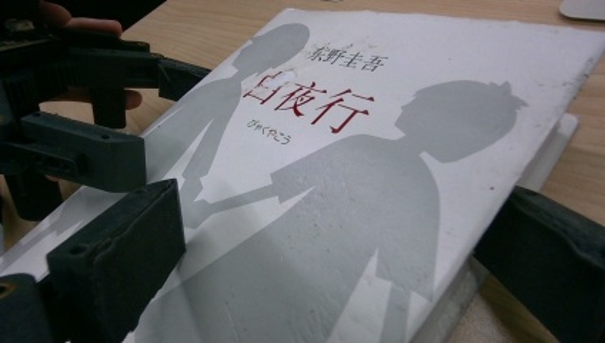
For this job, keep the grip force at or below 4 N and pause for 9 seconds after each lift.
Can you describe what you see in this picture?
A white book with grey silhouettes of two people and East Asian writing on its cover is between dark gripper fingers above a wood-coloured surface, with part of a hand at the upper left.
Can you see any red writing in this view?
Yes, there is some red writing in view.
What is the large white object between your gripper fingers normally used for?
It is a book, which is normally used for reading.
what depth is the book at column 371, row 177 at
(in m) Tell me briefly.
Approximately 0.085 metres.
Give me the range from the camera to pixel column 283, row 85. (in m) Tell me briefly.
Estimated at 0.130 metres.
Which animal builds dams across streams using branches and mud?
Beavers build dams across streams using branches and mud.
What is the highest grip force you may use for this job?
The highest grip force allowed is 4 N.
